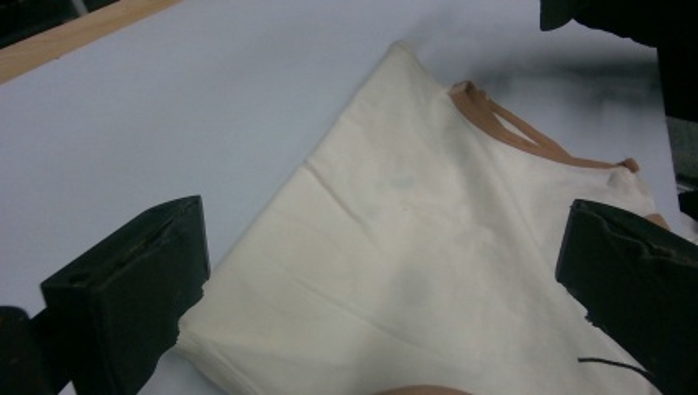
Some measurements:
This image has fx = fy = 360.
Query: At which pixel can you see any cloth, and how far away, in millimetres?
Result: column 428, row 247, 208 mm
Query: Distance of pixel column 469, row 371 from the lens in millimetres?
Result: The camera is 167 mm from pixel column 469, row 371.
